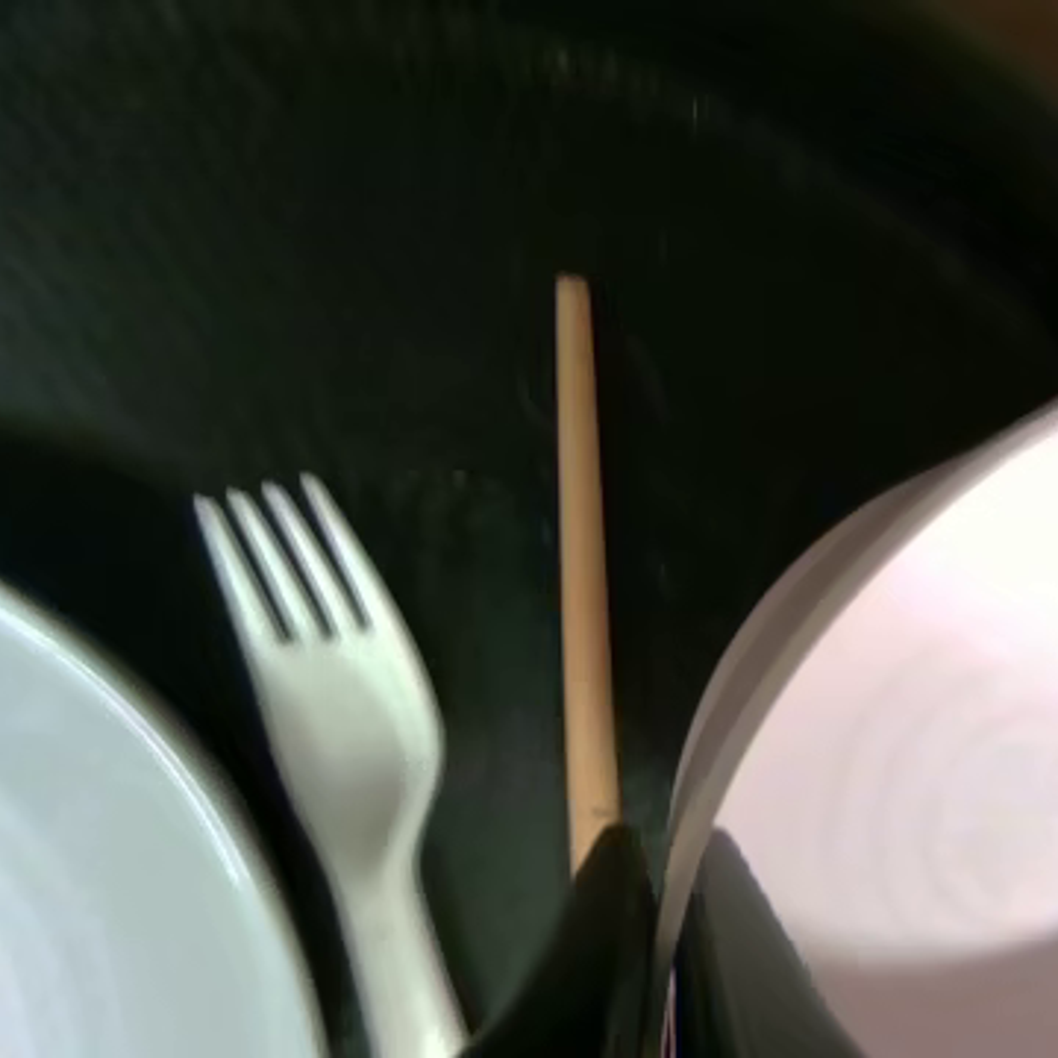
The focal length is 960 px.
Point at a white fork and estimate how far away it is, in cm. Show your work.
Position in the image: (348, 703)
Edge pixels: (288, 789), (439, 740)
Size in the image = √((439 - 288)² + (789 - 740)²) = 159 px
Real size ≈ 2.4 cm
Depth = focal length × real size / size in the image = 960 × 2.4 / 159 = 14.5 cm
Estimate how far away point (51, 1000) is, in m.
0.148
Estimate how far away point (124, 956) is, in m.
0.147
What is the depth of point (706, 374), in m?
0.143
